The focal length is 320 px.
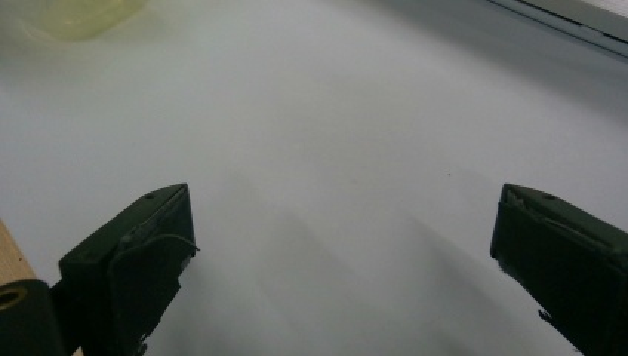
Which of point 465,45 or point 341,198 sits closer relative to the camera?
point 341,198

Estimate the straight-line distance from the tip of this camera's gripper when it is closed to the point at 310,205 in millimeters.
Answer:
20

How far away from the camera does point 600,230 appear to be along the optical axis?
2.52 inches

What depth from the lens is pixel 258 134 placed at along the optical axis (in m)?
0.147

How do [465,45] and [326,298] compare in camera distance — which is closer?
[326,298]

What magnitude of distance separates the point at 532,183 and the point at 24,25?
0.286 meters

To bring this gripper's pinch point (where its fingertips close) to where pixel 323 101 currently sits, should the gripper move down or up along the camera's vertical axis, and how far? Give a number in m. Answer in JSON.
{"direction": "up", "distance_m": 0.043}

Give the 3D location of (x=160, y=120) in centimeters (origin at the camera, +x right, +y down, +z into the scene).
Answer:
(-7.4, -2.7, 15.5)

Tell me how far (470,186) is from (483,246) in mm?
25

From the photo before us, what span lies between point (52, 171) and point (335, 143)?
0.129 metres

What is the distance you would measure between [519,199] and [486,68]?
0.102 meters

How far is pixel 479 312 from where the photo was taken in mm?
108

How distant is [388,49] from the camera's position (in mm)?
167

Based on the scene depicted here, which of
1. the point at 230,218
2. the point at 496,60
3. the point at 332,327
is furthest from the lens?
the point at 496,60

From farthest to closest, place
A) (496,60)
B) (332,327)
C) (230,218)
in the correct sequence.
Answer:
(496,60)
(230,218)
(332,327)

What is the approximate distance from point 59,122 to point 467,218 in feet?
0.632

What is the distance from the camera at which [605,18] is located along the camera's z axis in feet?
0.492

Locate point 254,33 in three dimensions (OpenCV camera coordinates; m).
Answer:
(-0.033, -0.081, 0.180)

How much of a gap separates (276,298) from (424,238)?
0.059m

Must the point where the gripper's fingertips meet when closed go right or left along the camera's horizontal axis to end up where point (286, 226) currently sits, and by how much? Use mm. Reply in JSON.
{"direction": "left", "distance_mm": 19}

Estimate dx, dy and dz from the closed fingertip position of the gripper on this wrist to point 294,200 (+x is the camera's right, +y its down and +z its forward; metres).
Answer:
(-0.017, 0.003, 0.019)

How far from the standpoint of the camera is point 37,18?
19.6 centimetres

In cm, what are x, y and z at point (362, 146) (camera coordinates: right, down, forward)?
(2.1, -1.4, 14.1)

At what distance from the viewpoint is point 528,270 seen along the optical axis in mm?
77

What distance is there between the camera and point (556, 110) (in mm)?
144

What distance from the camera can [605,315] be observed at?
59 millimetres
